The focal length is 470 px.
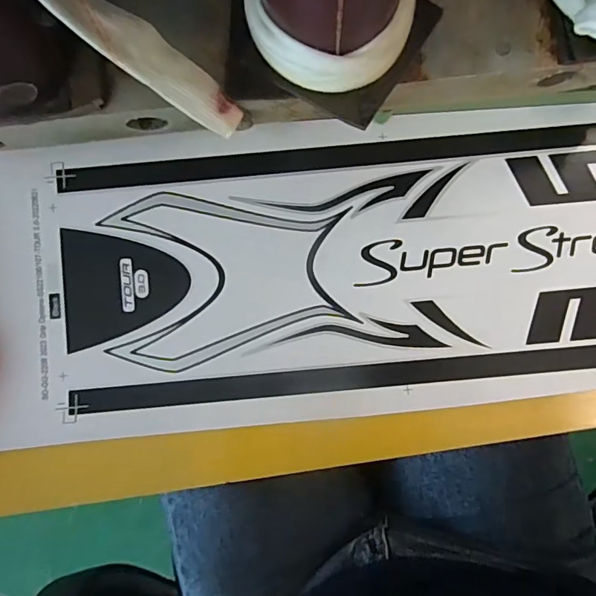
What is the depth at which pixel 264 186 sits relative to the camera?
199 mm

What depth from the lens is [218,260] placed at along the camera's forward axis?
7.82 inches

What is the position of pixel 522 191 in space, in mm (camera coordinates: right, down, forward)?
(96, -46, 192)

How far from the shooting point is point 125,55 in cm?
13.3

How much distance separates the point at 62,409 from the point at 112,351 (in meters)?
0.03

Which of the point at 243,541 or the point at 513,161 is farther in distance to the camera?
the point at 243,541

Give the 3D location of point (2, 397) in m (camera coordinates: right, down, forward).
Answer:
(-0.117, 0.039, 0.203)

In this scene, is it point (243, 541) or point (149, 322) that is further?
point (243, 541)

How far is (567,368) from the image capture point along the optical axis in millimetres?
190

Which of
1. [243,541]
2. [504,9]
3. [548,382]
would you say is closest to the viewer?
[504,9]

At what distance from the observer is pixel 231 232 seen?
0.20 meters

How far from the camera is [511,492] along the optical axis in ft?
1.26

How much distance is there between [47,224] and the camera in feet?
0.66

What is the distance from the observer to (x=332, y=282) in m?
0.20

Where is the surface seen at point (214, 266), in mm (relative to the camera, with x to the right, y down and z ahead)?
(-34, -14, 199)

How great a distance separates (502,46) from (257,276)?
0.413 ft

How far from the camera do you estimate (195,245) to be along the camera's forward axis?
19.9 centimetres

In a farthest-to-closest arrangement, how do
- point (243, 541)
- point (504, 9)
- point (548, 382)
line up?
point (243, 541) > point (548, 382) > point (504, 9)

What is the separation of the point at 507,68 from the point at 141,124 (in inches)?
5.22

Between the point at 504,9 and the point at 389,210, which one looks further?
the point at 389,210

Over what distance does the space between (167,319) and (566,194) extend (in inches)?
6.95

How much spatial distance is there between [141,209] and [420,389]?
13.8cm

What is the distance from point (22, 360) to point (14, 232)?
5.1 centimetres
